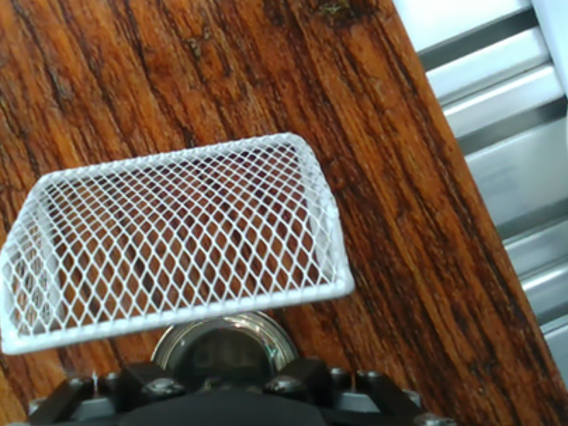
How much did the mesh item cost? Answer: I can't tell its price from the photo.
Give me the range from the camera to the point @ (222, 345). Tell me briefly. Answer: Somewhere near 252 mm.
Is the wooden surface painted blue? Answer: No, it's brown.
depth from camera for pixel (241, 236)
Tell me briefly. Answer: It's roughly 275 mm from the lens.
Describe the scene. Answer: A white wire mesh object lies on a brown wood-grain surface, with a round, shiny-rimmed item just below it. Dark gripper parts show along the bottom edge, and silvery ridged metal is visible at the upper right.
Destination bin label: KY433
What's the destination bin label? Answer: The destination bin label is KY433.
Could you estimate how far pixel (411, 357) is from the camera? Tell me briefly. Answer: 281 mm.
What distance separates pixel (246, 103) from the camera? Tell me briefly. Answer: That's 277 mm.
